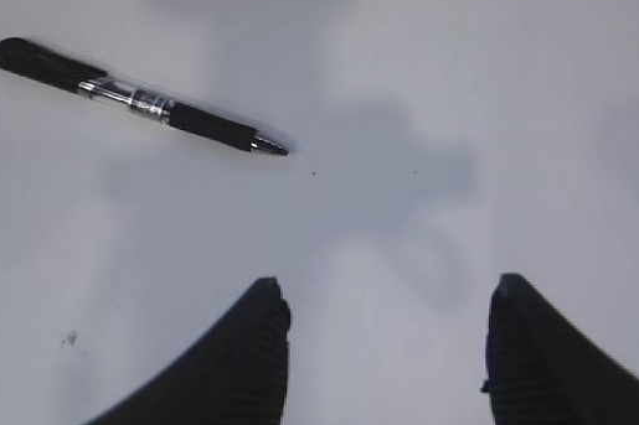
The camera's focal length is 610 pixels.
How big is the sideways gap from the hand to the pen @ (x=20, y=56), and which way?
Left by 15.9 cm
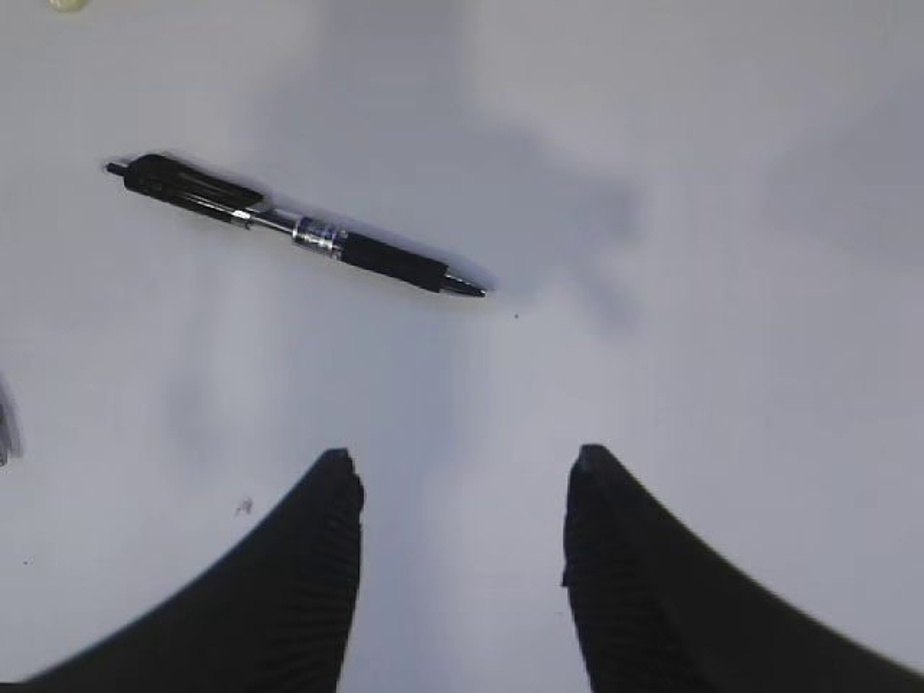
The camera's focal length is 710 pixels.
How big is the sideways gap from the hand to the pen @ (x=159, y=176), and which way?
Left by 10.6 cm
